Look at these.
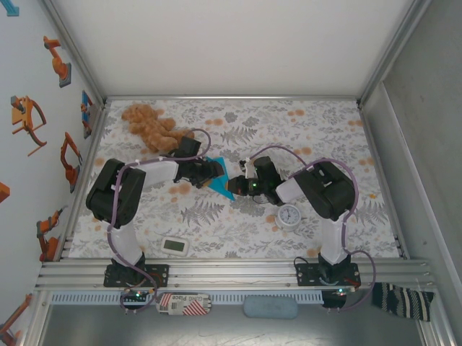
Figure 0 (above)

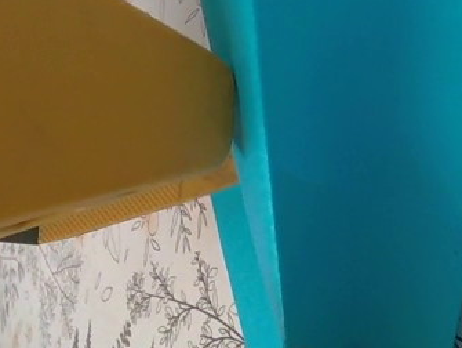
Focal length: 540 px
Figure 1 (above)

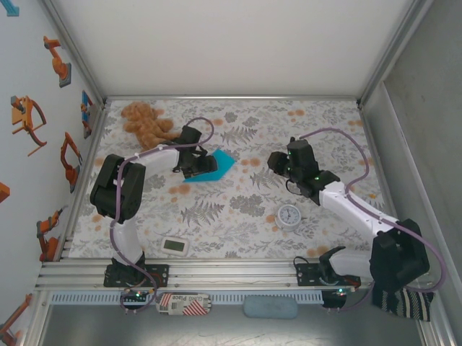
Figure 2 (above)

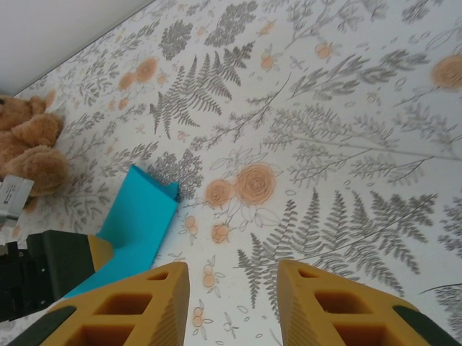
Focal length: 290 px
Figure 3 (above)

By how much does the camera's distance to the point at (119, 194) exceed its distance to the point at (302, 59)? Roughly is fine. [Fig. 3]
6 centimeters
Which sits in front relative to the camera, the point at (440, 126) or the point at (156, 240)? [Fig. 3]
the point at (440, 126)
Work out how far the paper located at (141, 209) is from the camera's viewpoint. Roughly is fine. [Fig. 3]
31 centimeters
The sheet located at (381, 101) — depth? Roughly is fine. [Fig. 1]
8 centimeters
